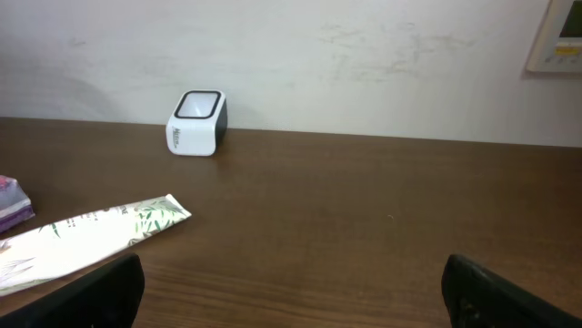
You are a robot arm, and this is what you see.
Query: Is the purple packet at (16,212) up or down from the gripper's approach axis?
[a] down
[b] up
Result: a
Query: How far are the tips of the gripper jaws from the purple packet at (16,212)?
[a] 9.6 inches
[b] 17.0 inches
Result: b
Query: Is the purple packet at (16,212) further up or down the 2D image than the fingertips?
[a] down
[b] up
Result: b
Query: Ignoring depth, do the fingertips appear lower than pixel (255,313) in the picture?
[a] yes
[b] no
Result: b
